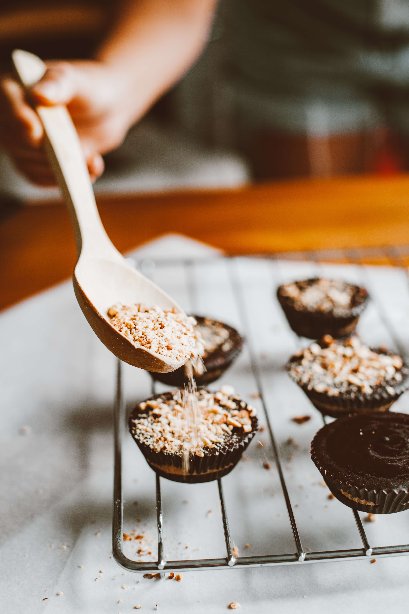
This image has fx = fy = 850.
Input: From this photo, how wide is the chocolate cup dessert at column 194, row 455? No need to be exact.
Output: Close to 7 cm.
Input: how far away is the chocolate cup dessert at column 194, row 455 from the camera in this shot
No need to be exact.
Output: 45 cm, roughly.
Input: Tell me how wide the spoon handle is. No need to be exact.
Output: It measures about 2 cm.
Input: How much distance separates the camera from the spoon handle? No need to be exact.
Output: 49 cm from the camera.
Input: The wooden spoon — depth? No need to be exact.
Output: It's about 48 cm away.
